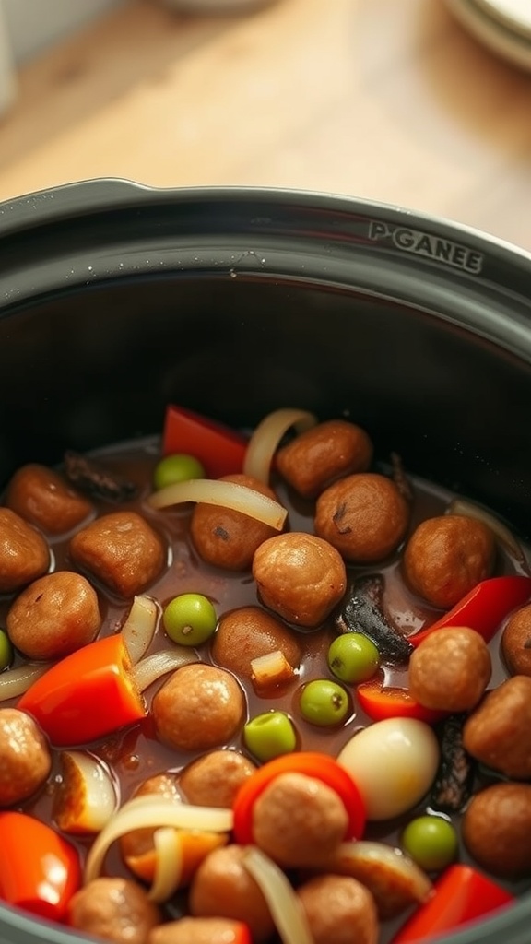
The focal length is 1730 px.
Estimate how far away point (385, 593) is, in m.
0.629
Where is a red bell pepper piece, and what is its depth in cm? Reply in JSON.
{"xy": [305, 768], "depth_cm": 55.2}
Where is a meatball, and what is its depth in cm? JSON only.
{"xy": [299, 820], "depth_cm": 52.6}
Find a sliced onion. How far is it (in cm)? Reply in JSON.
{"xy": [154, 820], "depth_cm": 54.7}
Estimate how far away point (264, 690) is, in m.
0.601
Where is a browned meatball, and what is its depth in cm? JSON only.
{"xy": [300, 577], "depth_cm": 60.2}
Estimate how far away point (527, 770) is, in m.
0.557
